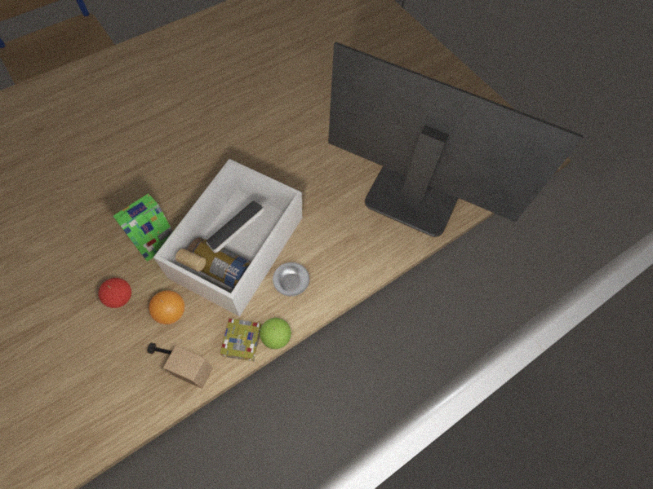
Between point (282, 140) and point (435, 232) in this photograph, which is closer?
point (435, 232)

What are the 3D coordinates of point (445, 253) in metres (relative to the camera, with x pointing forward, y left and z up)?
(2.183, -0.551, -0.044)

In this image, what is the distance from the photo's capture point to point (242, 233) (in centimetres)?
118.3

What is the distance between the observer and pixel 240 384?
1890 millimetres

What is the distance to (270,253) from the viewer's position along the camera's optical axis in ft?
3.581

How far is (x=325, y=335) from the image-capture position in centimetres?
199.1

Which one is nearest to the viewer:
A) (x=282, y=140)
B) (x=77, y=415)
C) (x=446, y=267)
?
(x=77, y=415)

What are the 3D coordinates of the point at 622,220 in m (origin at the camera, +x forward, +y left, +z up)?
(2.298, -1.445, 0.118)

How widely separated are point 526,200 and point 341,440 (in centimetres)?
120.5

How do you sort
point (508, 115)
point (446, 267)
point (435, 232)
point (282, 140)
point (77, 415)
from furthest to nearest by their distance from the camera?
point (446, 267) > point (282, 140) > point (435, 232) > point (77, 415) > point (508, 115)

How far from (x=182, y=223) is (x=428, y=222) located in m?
0.603

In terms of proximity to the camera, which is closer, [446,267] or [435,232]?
[435,232]

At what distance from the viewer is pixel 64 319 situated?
1.073m

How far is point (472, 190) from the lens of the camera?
1.107 m

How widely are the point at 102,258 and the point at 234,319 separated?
37.3 cm

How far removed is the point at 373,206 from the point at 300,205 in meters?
0.199

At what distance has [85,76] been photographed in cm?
140.5

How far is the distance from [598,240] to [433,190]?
4.666 feet

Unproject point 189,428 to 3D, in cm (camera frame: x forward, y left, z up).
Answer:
(181.0, 52.6, -70.8)

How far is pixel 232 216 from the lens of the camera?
120.4 centimetres

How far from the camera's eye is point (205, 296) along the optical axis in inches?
42.82

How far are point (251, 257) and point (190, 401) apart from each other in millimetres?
356
